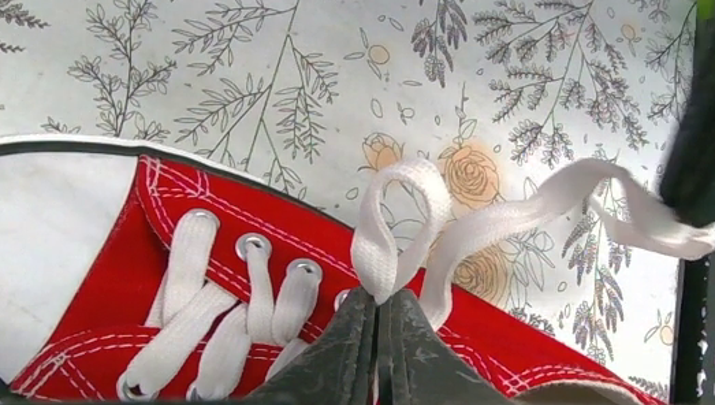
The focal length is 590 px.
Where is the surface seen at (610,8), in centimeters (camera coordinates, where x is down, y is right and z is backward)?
(-10.3, 13.5, -31.0)

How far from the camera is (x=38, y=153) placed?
158 mm

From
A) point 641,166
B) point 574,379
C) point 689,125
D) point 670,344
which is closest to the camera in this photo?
point 689,125

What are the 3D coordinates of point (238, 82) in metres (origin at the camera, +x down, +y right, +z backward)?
(-0.045, -0.045, -0.229)

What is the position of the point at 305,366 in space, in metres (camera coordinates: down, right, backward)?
(0.025, -0.008, -0.091)

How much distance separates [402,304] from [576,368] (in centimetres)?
7.3

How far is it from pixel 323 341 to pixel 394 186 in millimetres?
137

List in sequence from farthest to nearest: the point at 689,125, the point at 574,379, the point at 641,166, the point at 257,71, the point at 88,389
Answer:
the point at 641,166 > the point at 257,71 > the point at 574,379 > the point at 88,389 > the point at 689,125

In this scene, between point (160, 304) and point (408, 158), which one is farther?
point (408, 158)

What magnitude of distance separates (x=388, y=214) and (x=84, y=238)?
113 mm

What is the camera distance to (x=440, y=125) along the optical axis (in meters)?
0.251

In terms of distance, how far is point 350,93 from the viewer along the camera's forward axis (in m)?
0.242

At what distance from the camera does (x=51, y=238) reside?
0.150 metres

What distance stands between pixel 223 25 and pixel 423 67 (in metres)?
0.085

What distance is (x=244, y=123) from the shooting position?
224 mm

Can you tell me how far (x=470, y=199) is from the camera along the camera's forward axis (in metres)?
0.245

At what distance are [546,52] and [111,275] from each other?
223mm

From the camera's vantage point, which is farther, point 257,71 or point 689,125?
point 257,71

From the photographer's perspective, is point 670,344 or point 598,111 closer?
point 670,344

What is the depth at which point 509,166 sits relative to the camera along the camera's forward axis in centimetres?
25.6

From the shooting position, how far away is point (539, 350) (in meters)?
0.170

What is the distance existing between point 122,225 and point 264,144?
0.075 m

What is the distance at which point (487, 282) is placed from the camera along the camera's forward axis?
23.5cm
